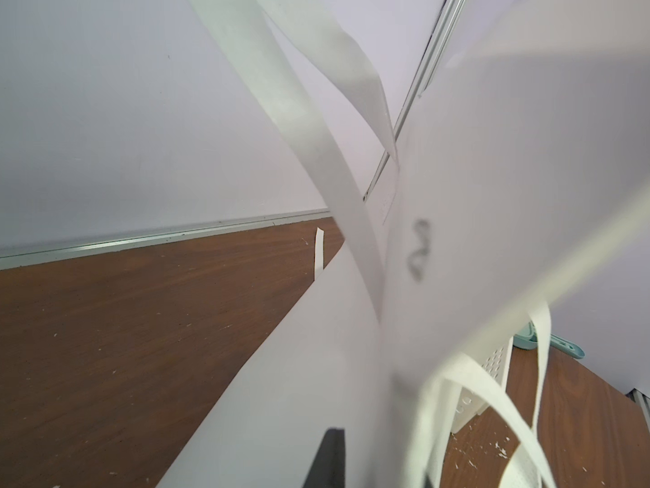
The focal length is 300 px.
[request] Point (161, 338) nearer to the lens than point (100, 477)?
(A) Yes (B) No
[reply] (B)
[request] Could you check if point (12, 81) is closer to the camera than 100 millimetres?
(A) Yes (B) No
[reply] (B)
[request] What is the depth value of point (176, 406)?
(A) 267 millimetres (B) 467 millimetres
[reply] (A)
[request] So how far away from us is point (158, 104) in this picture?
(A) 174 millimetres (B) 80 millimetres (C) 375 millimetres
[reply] (C)
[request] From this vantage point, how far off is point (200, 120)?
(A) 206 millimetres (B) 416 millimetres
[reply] (B)
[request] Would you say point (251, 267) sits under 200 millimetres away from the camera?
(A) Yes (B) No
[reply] (B)
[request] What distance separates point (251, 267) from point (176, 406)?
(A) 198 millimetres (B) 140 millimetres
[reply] (A)
